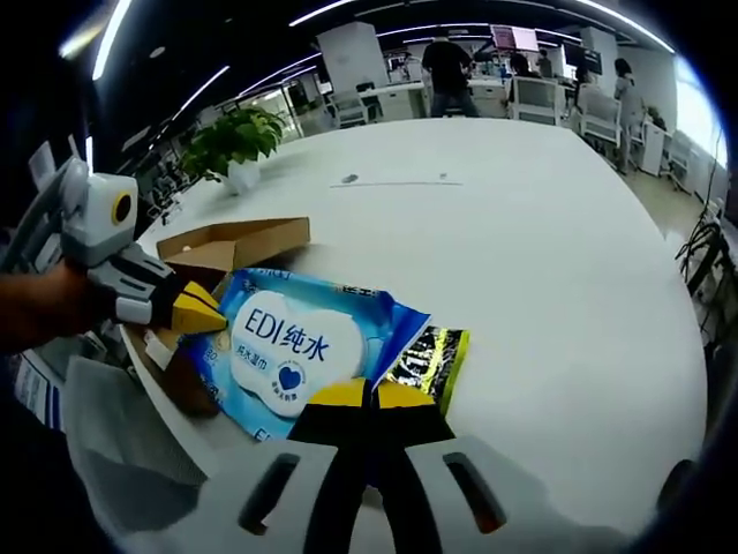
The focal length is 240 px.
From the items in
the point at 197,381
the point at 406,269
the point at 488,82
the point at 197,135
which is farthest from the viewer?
the point at 488,82

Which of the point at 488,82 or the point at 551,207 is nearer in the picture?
the point at 551,207

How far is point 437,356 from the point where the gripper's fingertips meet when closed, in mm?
99

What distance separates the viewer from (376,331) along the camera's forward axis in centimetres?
12.9

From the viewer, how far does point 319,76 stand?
4204 millimetres

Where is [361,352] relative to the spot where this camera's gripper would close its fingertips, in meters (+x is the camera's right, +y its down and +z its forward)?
(-0.016, -0.013, -0.004)

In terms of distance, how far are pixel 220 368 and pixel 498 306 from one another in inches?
10.38

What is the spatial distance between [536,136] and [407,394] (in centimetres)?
83.2

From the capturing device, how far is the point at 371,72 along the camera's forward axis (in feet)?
12.945

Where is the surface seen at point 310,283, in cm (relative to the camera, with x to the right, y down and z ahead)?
(-3.8, 0.7, 15.5)

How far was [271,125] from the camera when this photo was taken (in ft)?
2.279

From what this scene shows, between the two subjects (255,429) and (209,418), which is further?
(209,418)

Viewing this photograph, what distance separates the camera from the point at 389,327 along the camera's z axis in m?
0.126

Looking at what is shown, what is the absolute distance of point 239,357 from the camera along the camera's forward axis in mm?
147

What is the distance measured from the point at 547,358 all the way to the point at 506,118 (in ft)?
9.667

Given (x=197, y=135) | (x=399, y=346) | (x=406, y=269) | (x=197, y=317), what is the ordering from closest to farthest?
1. (x=399, y=346)
2. (x=197, y=317)
3. (x=406, y=269)
4. (x=197, y=135)

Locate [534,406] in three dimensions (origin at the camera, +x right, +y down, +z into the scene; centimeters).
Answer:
(14.1, 11.5, 14.9)

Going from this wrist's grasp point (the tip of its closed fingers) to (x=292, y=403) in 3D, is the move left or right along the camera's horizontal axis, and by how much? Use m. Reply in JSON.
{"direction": "left", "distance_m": 0.055}

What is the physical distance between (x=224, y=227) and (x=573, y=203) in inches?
27.15

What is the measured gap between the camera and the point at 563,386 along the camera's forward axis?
0.149 meters

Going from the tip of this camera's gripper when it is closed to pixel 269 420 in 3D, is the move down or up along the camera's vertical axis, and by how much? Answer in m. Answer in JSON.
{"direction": "down", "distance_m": 0.035}

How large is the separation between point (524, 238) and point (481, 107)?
2.772 metres

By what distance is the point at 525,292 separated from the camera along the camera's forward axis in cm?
22.9

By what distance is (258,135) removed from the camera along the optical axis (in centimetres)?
62.4

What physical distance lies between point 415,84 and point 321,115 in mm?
2579

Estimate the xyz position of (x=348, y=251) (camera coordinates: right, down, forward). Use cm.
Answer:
(-3.0, -3.2, 35.3)

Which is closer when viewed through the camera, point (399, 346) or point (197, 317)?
point (399, 346)
